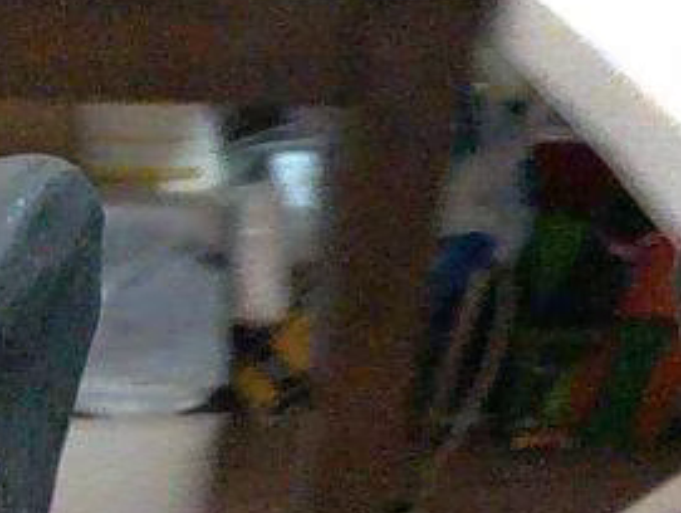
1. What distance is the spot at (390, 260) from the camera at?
About 0.625m.
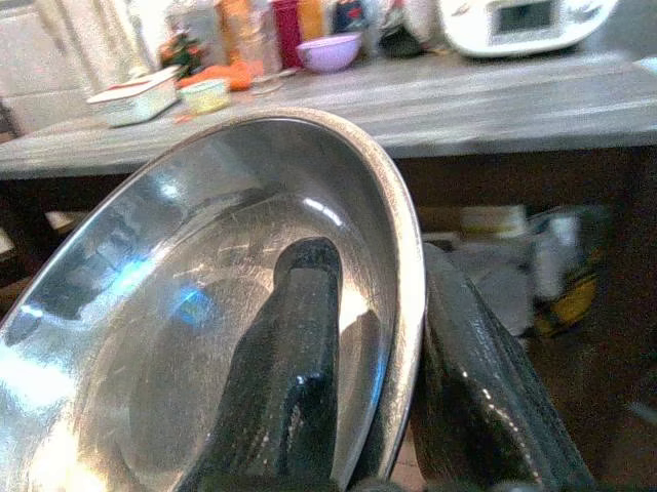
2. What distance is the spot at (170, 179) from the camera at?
About 0.169m.
